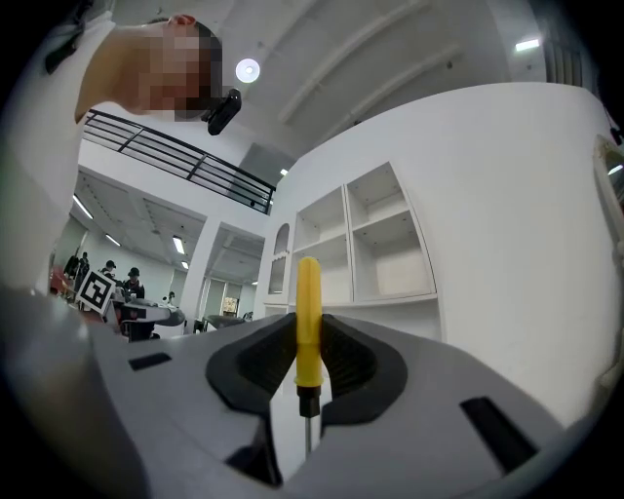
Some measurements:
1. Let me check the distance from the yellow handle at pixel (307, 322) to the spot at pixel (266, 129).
476.1 cm.
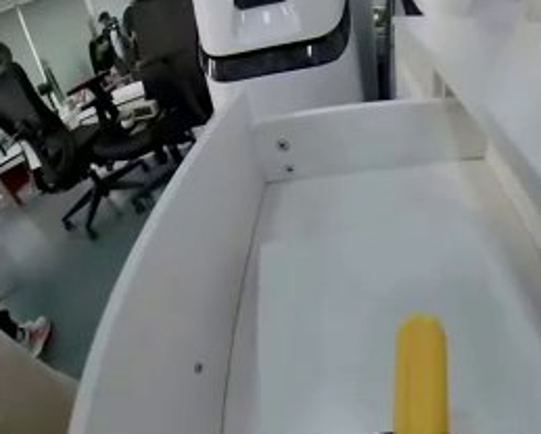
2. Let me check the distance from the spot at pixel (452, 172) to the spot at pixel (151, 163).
209.1 cm.
